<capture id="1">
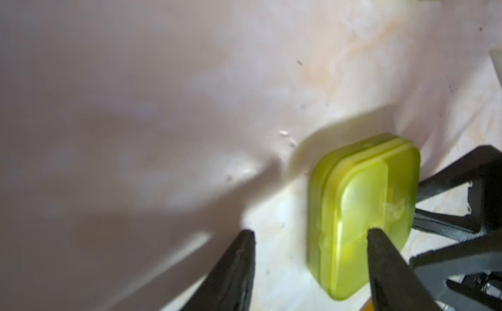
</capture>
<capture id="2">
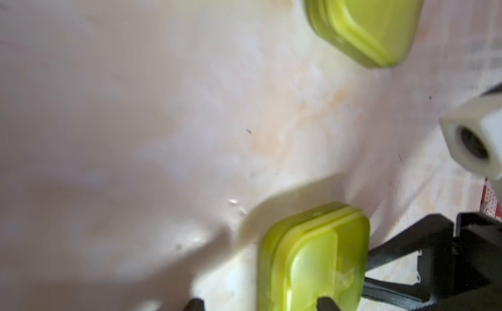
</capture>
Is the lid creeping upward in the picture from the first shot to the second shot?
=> No.
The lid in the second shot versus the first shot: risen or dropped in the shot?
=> Dropped.
